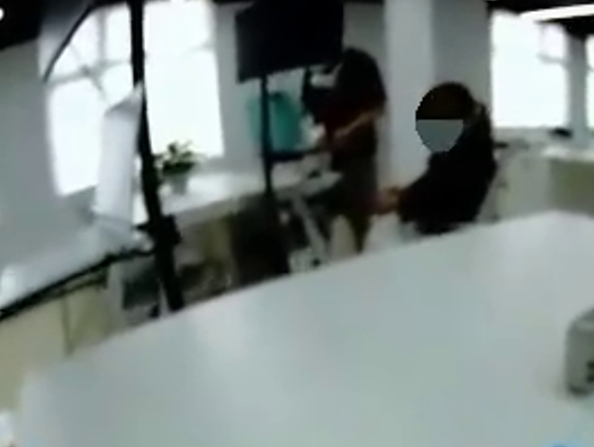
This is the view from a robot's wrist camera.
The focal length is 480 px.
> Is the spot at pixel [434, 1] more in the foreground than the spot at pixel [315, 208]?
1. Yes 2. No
2. No
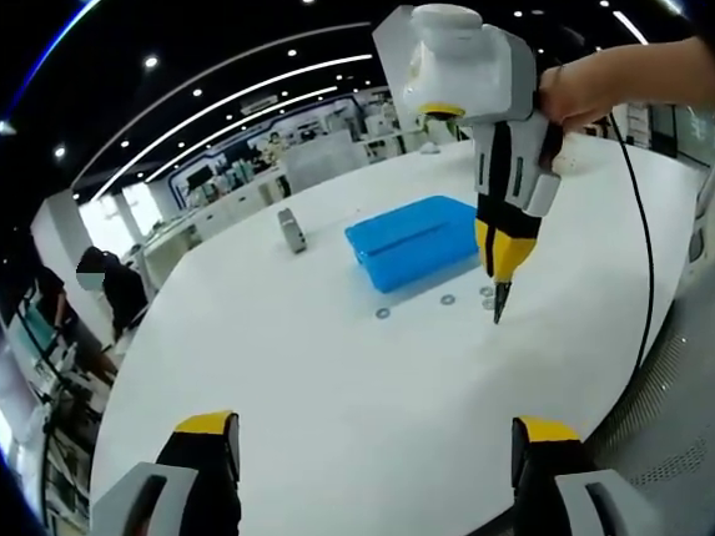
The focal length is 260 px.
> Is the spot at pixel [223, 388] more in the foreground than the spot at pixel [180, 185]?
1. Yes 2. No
1. Yes
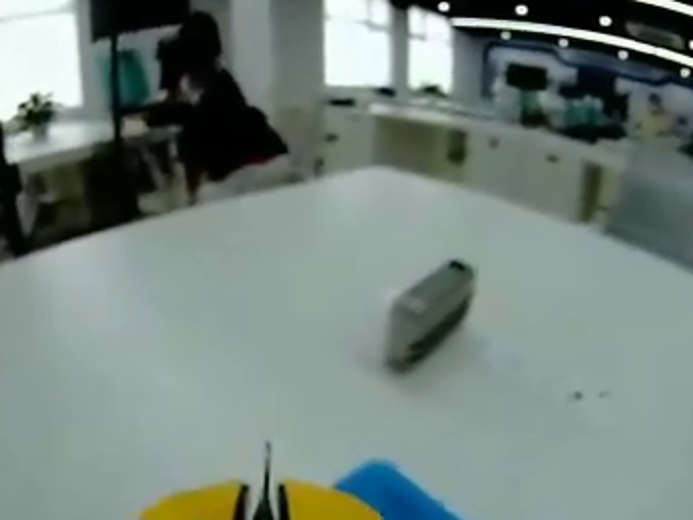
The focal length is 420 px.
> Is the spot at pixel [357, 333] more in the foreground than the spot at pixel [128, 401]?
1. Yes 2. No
2. No
